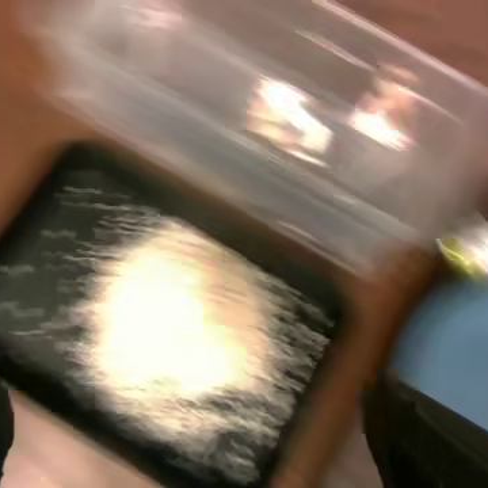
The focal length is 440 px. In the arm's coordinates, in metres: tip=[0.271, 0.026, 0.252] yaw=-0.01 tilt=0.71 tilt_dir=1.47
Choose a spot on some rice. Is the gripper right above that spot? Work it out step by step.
Rice: pixel (168, 319)
Spot straight below the gripper: (155, 370)
Error right in the image ≈ 0.009 m
Error up in the image ≈ 0.040 m
Image right, in the arm's axes = (cos(yaw), sin(yaw)) = (cos(-0.01), sin(-0.01)) = (1.000, -0.010)
Image up, in the arm's axes = (-sin(yaw), cos(yaw)) = (0.010, 1.000)
Move = error right · image right + error up · image up = 0.009 · (1.000, -0.010) + 0.040 · (0.010, 1.000) = (0.009, 0.040) m
Target = tip + move = (0.271, 0.026) + (0.009, 0.040) = (0.280, 0.066) m
Distance to move = √(0.009² + 0.040²) = 0.041 m
Lined up (within 0.02 m)? 0.041 ≥ 0.02, so no
